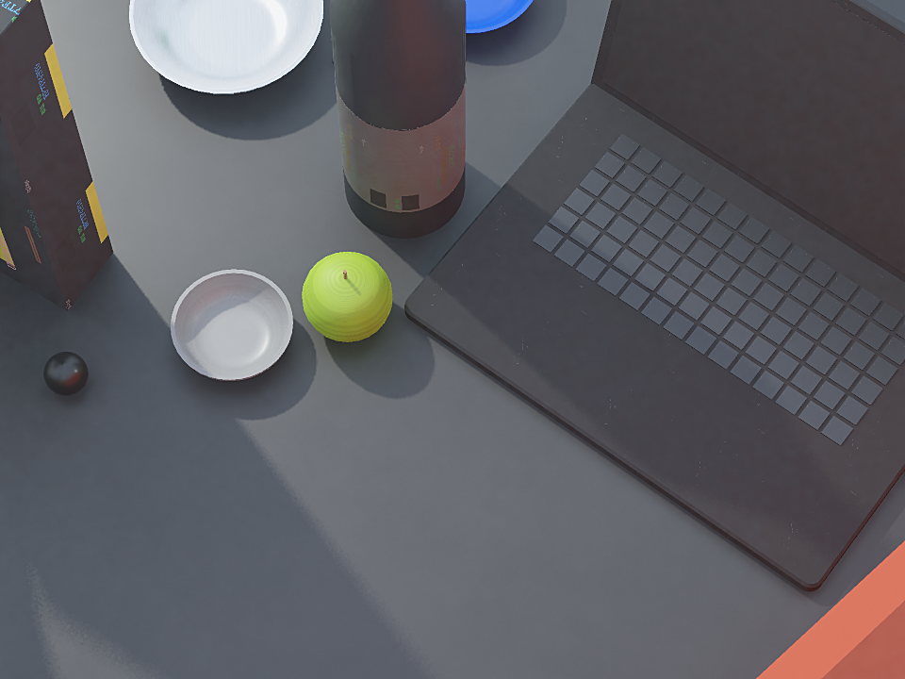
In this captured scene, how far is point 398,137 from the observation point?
155.4 cm

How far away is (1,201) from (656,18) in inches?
18.54

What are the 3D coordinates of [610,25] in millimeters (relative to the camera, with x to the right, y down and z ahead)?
(113, -225, 1673)

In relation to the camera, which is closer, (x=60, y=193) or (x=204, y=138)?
(x=60, y=193)

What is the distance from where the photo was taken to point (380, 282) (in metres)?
1.616

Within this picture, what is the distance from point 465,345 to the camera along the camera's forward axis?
5.370 ft

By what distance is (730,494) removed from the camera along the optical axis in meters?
1.589

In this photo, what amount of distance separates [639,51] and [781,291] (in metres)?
0.200

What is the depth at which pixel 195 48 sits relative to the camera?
68.92 inches

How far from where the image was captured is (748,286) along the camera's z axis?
5.430 ft

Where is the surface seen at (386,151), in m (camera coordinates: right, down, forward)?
(-0.044, -0.127, 1.574)

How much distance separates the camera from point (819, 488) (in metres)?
1.591

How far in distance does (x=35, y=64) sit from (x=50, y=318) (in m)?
0.284

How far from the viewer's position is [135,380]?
163.9cm

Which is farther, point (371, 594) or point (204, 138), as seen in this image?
point (204, 138)

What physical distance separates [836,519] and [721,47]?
1.095 ft
